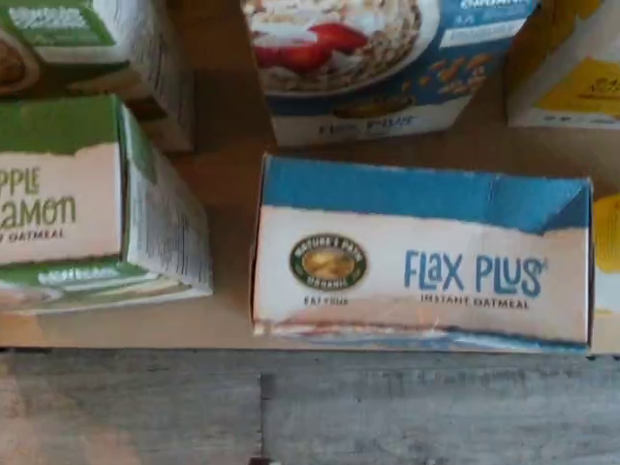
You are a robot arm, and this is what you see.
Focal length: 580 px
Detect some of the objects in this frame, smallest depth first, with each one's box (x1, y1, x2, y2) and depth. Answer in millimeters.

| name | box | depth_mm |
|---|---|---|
| green oatmeal box | [0, 96, 211, 314] | 213 |
| blue oatmeal box | [252, 156, 592, 352] | 219 |
| green oatmeal box | [0, 0, 195, 151] | 272 |
| blue oatmeal box | [242, 0, 536, 146] | 290 |
| yellow oatmeal box | [506, 0, 620, 129] | 337 |

